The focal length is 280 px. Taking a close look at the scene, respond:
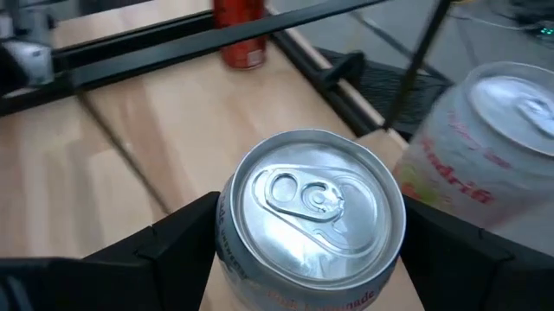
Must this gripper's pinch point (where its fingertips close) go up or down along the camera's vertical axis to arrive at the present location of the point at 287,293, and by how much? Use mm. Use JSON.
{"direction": "down", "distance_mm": 18}

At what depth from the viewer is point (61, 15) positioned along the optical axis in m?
0.438

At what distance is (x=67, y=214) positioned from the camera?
0.260 m

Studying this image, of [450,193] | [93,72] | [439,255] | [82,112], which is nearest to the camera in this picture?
[439,255]

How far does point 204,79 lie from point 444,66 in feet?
6.032

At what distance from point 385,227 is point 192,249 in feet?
0.187

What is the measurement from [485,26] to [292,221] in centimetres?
257.0

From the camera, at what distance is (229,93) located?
0.353 m

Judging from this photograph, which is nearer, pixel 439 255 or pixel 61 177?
pixel 439 255

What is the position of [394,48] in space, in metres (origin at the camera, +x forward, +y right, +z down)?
(1.850, 0.756, -0.718)

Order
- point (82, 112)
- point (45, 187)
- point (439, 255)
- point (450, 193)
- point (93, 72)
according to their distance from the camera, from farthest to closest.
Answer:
1. point (82, 112)
2. point (45, 187)
3. point (450, 193)
4. point (93, 72)
5. point (439, 255)

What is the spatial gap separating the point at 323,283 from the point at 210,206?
0.138ft

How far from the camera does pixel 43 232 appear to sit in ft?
0.822

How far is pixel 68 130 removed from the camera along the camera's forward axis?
31.6cm

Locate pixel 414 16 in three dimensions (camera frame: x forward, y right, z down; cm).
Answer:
(205.4, 98.9, -103.6)

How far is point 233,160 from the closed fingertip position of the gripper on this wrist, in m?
0.199

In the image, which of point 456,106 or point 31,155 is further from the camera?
point 31,155

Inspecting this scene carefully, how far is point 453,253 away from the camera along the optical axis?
0.071 meters

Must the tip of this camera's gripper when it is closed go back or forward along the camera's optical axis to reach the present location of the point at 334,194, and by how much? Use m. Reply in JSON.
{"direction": "back", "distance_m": 0.020}

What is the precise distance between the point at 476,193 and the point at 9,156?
41.1 centimetres

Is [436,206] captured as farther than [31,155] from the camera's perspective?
No

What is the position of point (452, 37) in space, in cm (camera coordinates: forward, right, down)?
(190.5, 117.9, -82.0)

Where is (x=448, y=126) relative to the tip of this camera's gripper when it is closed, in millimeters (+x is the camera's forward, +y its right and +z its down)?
(12, 63, -32)

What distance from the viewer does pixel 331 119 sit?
1.090 ft

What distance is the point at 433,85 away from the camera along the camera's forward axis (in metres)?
0.758

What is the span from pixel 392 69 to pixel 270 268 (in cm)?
83.9

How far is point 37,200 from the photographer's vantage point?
0.268 metres
